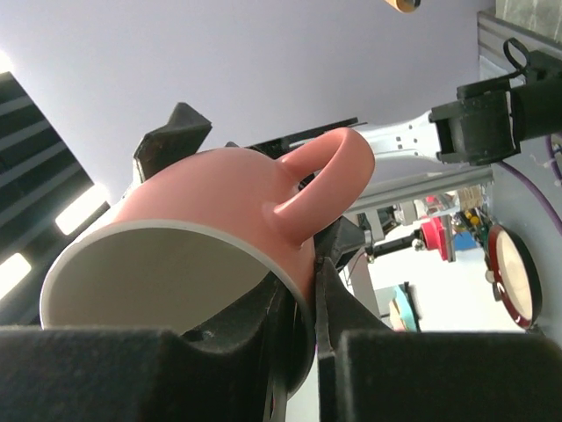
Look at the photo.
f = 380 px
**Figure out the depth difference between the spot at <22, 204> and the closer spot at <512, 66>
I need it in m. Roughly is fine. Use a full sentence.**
The spot at <22, 204> sits deeper in the scene than the spot at <512, 66>, by 2.0 m.

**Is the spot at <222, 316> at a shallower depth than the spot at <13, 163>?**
yes

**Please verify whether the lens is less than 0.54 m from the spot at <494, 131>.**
yes

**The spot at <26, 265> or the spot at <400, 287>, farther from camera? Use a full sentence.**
Given the spot at <26, 265> and the spot at <400, 287>, the farther one from the lens is the spot at <400, 287>.

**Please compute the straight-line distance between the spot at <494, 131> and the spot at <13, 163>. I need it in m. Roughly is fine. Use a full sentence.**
The 3D distance between the spot at <494, 131> and the spot at <13, 163> comes to 3.0 m.

